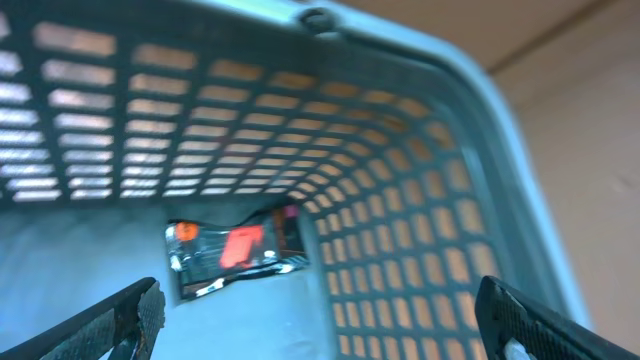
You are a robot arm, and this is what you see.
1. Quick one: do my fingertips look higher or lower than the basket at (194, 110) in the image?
Lower.
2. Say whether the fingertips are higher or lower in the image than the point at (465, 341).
Higher.
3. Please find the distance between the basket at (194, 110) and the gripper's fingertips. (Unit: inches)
6.1 in.
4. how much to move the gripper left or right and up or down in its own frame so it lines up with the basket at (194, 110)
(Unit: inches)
3.1 in to the left; 0.9 in up.
